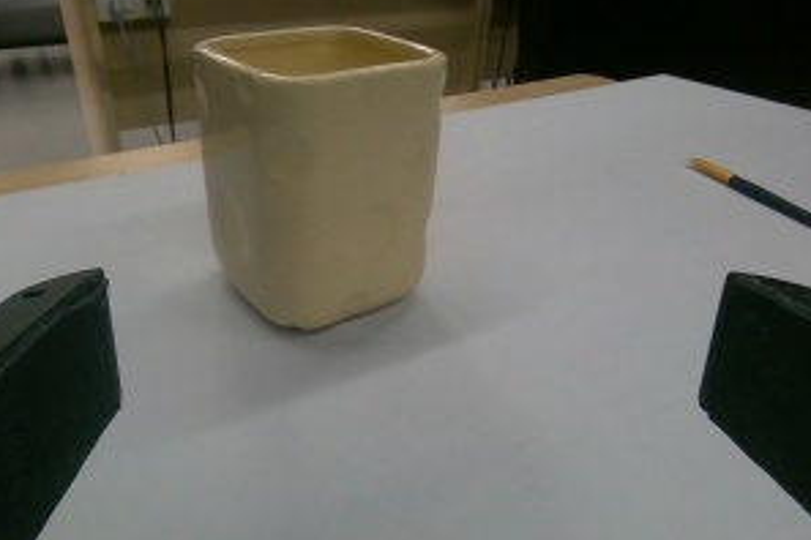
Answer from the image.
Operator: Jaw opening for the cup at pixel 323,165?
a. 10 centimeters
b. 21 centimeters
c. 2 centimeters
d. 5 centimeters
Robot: a
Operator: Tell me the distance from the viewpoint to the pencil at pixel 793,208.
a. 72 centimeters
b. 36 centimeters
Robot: b
